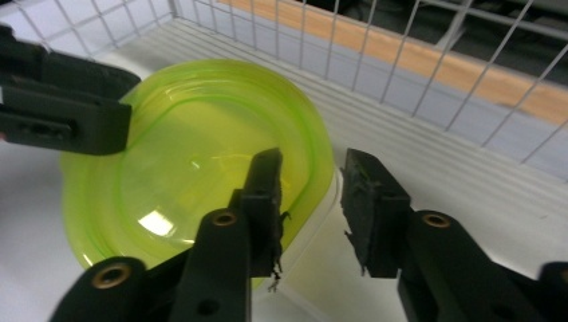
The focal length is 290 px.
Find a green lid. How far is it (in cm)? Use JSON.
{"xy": [220, 110], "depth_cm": 14.1}
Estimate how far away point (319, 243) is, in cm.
16.0
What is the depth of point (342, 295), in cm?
14.4
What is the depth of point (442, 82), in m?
0.19
